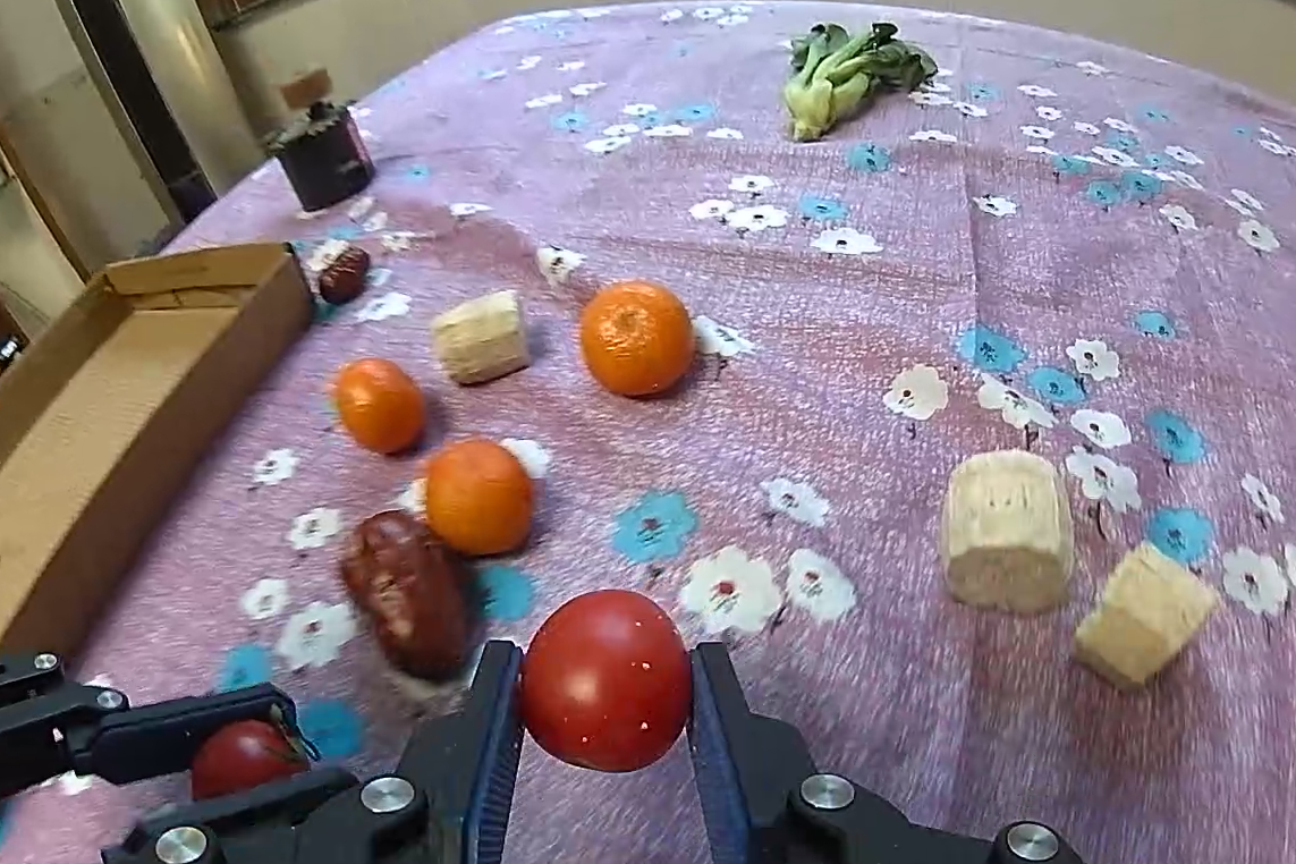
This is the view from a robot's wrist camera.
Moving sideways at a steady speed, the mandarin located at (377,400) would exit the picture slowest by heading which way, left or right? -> Right.
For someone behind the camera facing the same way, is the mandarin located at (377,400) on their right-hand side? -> No.
